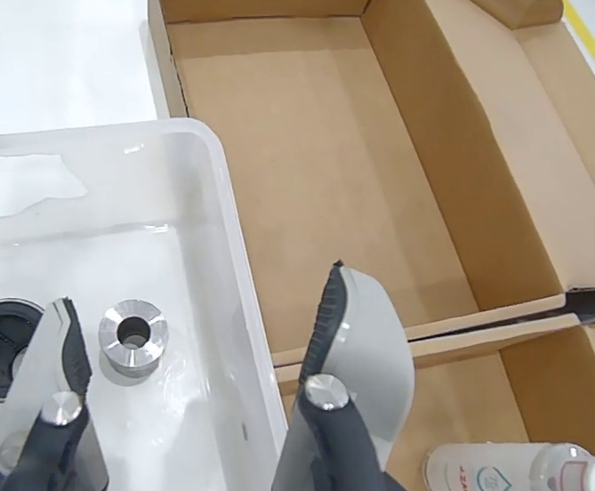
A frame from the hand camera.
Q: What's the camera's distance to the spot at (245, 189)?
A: approximately 33.2 centimetres
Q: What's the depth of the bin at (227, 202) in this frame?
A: approximately 21.7 centimetres
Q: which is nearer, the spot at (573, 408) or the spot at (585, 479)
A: the spot at (585, 479)
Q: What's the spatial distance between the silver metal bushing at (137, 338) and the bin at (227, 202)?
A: approximately 9.4 centimetres
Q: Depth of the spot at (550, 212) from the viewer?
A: approximately 33.4 centimetres
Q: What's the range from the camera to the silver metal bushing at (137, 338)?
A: approximately 23.0 centimetres
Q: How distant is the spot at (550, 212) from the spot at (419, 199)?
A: approximately 9.2 centimetres
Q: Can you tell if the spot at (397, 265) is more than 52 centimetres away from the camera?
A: no
